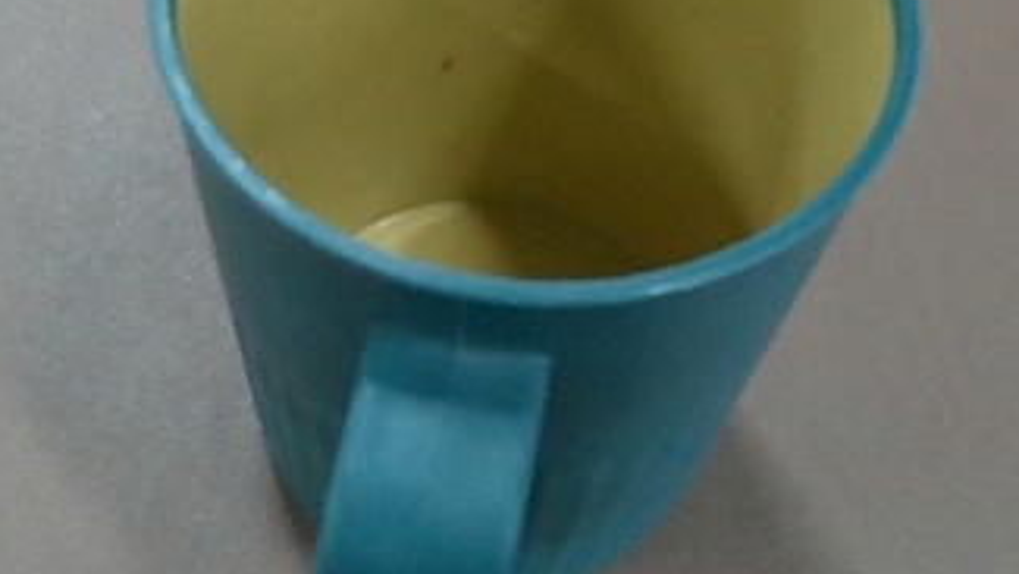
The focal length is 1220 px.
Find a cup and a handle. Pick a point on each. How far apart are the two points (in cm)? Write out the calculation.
Cup: at (540, 36), depth ≈ 19.1 cm
Handle: at (427, 494), depth ≈ 11.0 cm
Difference across the image ≈ 5.7 cm
Depth difference = 19.1 − 11.0 = 8.1 cm
Distance = √(difference across the image² + depth difference²) = √(5.7² + 8.1²) = 9.9 cm
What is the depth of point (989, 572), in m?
0.197
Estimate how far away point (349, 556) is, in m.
0.110
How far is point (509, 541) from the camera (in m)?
0.109
